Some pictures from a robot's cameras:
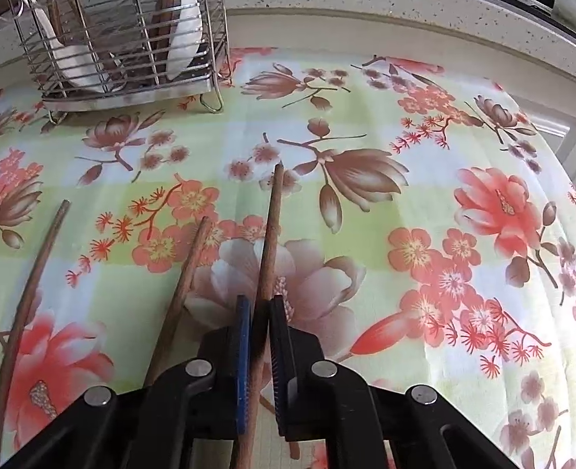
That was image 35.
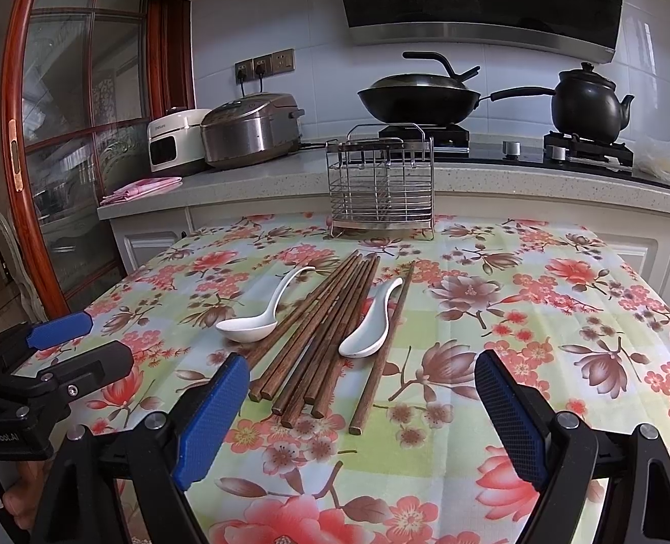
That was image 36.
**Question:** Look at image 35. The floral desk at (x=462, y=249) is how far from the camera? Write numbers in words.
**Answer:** sixteen centimetres

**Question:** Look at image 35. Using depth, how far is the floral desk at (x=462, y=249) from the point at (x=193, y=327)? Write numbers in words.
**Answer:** fifteen centimetres

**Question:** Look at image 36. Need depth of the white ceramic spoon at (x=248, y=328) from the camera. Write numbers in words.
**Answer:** twenty-seven centimetres

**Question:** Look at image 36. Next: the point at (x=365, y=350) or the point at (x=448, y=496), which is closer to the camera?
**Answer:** the point at (x=448, y=496)

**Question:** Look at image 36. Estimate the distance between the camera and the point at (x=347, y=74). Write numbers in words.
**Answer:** ninety-six centimetres

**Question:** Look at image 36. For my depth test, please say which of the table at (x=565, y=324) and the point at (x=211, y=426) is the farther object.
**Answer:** the table at (x=565, y=324)

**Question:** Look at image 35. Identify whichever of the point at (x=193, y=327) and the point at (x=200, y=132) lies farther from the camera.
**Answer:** the point at (x=200, y=132)

